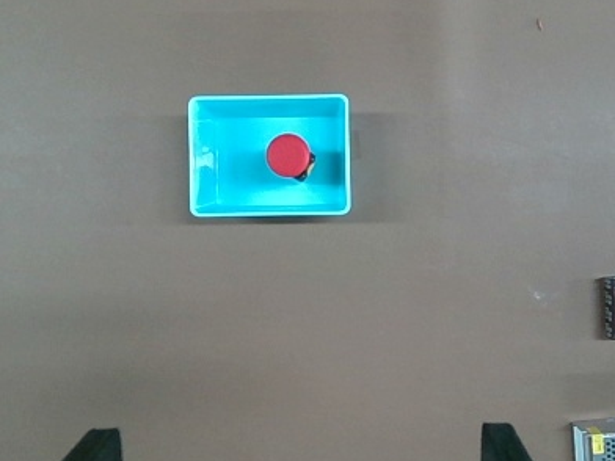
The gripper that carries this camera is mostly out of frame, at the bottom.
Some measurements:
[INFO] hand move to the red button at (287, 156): left: 40 millimetres, up: 77 millimetres, forward: 388 millimetres
